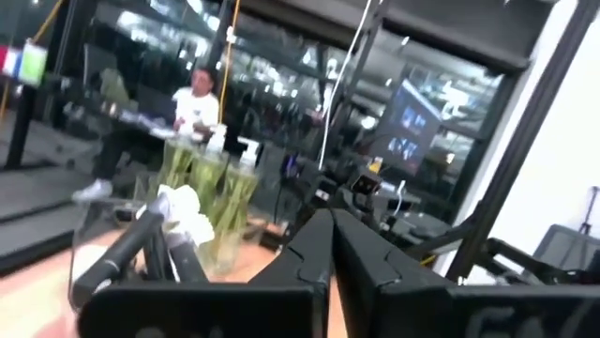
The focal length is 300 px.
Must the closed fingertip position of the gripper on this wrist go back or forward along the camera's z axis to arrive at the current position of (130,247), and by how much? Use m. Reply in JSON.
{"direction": "forward", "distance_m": 0.243}

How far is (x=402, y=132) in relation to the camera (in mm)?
1561

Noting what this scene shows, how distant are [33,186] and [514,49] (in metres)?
3.745

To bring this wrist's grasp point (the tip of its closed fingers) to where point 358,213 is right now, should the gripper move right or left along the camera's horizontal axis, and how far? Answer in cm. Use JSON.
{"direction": "right", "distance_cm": 10.0}

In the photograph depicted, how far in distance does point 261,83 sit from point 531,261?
103.92 inches

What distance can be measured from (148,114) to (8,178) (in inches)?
42.76

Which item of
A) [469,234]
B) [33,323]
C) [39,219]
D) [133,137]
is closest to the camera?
[33,323]

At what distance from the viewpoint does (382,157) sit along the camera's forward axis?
5.009 feet

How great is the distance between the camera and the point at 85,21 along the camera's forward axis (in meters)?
3.049

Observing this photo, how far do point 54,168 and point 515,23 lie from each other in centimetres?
393.6

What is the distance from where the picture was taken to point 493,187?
28.60 inches

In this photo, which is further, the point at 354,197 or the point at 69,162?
the point at 69,162

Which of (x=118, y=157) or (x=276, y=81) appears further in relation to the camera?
(x=276, y=81)

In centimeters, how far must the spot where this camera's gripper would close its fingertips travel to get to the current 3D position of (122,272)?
31.0

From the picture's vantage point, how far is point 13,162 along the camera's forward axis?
7.600 feet

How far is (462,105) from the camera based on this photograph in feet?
9.839

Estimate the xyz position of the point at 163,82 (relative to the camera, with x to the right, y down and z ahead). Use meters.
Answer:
(-1.487, -0.961, 3.226)

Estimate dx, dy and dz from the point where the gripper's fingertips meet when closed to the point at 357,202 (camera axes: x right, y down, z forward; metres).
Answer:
(0.100, 0.042, 0.501)

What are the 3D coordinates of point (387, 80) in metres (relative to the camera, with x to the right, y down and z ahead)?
(0.799, -0.863, 2.846)

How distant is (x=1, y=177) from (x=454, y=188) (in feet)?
12.927

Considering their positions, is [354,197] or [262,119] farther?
[262,119]

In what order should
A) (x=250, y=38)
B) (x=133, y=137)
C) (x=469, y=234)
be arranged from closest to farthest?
(x=469, y=234), (x=133, y=137), (x=250, y=38)

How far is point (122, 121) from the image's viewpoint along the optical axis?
1.909 metres

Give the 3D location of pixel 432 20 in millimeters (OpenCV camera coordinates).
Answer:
(981, -1145, 2269)

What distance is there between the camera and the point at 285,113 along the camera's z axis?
301.4cm

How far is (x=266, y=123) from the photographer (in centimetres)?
303.2

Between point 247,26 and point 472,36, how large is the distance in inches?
76.77
